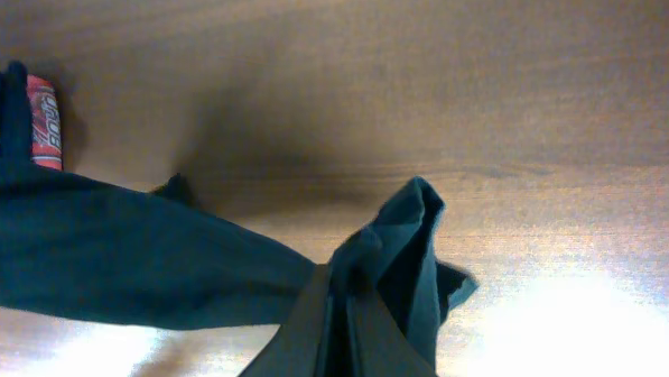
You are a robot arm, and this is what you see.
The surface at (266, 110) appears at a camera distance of 54.6 cm.
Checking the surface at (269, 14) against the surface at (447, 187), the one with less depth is the surface at (447, 187).
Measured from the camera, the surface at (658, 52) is 42.6 cm away.
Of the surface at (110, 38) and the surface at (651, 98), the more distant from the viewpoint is the surface at (110, 38).
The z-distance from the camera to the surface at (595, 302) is 41.9 cm.
